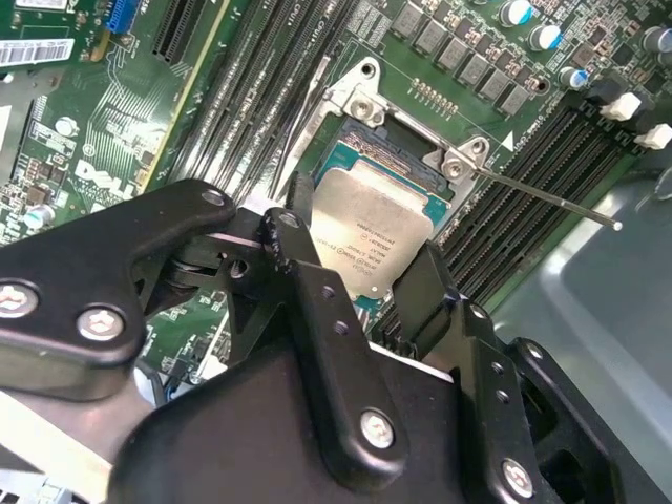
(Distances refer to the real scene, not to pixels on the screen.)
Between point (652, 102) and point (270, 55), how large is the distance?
0.501 feet

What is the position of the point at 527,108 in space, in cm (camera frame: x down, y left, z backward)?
(-5.8, -7.9, -17.0)

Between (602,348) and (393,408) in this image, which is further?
(602,348)

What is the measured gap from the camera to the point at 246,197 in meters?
0.18

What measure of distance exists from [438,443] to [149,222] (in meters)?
0.07

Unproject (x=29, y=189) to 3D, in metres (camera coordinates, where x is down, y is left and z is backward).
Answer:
(-0.026, 0.132, -0.178)

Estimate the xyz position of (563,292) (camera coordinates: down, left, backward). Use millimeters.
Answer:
(19, -103, -186)

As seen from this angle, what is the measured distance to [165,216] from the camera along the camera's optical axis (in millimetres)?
89

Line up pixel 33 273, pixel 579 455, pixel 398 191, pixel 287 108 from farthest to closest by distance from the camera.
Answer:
pixel 287 108
pixel 398 191
pixel 579 455
pixel 33 273

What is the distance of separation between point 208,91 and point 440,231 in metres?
0.12

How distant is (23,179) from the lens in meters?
0.18

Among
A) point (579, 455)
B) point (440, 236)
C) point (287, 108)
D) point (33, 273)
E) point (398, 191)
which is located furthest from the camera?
point (440, 236)

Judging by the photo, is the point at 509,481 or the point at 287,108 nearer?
the point at 509,481

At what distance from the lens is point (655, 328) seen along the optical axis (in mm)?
143

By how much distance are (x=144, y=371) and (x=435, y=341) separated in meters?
0.16

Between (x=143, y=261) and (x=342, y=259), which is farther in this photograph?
(x=342, y=259)

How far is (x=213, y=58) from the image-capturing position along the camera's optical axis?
0.467ft

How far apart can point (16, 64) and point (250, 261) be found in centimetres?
8.5

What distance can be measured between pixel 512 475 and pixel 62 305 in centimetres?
7.4

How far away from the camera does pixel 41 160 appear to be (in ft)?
0.58

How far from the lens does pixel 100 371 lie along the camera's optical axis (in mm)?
56

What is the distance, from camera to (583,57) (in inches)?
6.22

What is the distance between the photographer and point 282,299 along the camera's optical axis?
0.293ft
